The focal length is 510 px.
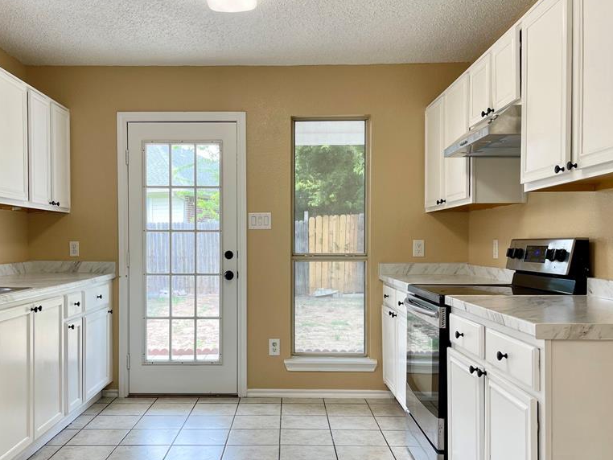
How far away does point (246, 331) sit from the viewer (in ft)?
12.4

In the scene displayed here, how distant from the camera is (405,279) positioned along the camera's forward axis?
3430 mm

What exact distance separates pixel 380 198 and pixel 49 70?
2.69m

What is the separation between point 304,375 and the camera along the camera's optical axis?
382 centimetres

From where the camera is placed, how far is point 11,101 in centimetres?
293

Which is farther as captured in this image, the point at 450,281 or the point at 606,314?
the point at 450,281

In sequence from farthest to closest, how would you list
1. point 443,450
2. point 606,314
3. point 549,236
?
point 549,236 > point 443,450 > point 606,314

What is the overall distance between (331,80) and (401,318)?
1855 mm

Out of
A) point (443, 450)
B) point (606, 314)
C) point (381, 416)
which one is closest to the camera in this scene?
point (606, 314)

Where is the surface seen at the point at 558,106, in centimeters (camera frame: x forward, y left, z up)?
(204, -96, 47)

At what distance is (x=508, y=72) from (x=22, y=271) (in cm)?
337

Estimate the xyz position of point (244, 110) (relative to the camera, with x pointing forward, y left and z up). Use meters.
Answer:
(3.84, 0.48, 0.90)

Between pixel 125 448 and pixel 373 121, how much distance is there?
2.79m

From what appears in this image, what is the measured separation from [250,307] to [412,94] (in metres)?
2.00

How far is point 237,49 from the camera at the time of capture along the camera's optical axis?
3.53 m

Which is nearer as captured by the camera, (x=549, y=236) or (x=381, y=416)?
(x=549, y=236)

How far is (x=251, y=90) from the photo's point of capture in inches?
152

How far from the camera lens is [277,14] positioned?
3.02 metres

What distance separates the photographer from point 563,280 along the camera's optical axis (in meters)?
2.47

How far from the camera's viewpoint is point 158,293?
378 cm

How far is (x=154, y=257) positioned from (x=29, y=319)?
1342 millimetres

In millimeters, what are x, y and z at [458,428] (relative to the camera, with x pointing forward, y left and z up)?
(2220, -650, -857)

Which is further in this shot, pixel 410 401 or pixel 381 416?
pixel 381 416
